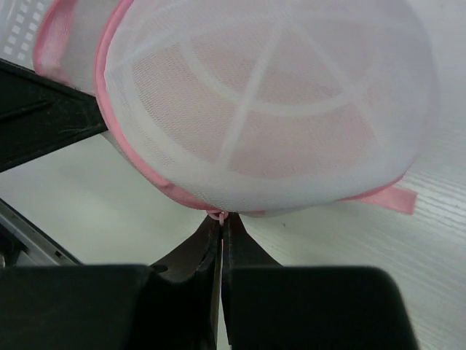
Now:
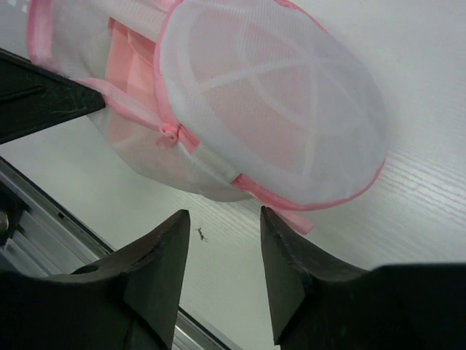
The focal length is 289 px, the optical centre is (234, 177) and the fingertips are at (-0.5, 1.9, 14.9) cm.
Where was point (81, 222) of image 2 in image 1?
[79, 260]
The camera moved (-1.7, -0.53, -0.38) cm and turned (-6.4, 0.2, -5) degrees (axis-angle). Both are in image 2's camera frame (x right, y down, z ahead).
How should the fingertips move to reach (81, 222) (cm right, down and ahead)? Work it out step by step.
Match in image 1: (79, 260)
Lens distortion: small
With the camera's turn undone = (79, 260) rotated by (6.4, -0.2, 5) degrees = (76, 213)
Shift in y = 213 − 222 = -9 px, too small to triangulate
Depth ≈ 33.4 cm
Right of the camera = (x − centre x) × depth ÷ focal length = (81 − 234) × 33.4 ÷ 289 = -17.7 cm
Down from the camera = (y − centre y) × depth ÷ focal length = (222 − 177) × 33.4 ÷ 289 = 5.2 cm
Offset = (right, down, depth) − fingertips = (-17.7, 5.2, 33.4) − (-0.5, 1.9, 14.9) = (-17.2, 3.3, 18.5) cm
If I closed now, would that point be between the fingertips? no
